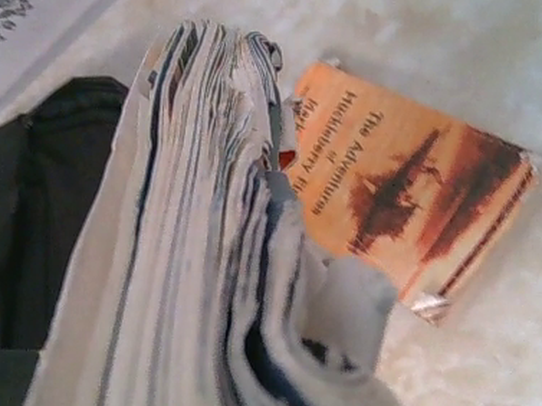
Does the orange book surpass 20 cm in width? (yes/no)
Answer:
no
